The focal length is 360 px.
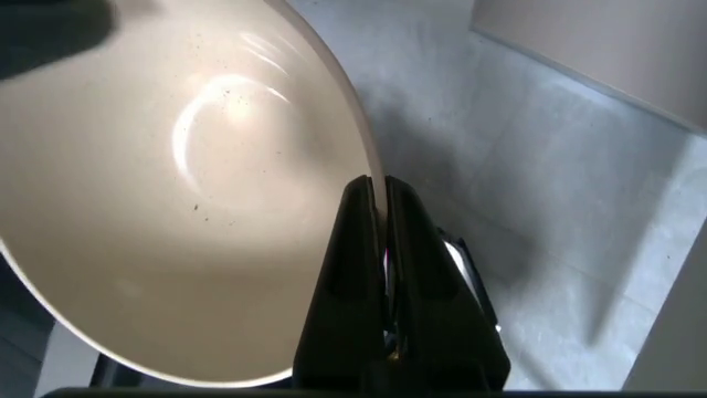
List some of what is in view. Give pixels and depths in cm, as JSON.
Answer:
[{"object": "pale floor", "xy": [554, 165], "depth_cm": 60.5}]

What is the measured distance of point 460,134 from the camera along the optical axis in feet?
2.097

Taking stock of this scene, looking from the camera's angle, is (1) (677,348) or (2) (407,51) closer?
(1) (677,348)

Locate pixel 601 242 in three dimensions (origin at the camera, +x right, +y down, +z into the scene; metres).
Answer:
(0.413, 0.074, 0.601)

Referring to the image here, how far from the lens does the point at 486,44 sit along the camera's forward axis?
585 millimetres

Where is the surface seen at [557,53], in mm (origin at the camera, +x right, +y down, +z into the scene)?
(277, -197, 489)

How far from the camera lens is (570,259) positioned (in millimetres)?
621

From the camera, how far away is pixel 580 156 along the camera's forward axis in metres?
0.589

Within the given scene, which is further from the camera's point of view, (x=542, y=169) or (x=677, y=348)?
(x=542, y=169)

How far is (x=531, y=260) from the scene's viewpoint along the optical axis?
641 mm

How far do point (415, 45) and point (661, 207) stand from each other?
0.471 metres

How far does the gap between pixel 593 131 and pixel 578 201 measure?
0.384 ft

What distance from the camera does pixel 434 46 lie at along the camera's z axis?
0.619m

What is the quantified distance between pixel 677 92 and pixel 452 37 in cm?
31.7

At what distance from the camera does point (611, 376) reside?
0.642 m

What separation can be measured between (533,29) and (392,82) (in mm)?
240

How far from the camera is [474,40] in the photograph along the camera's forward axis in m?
0.592
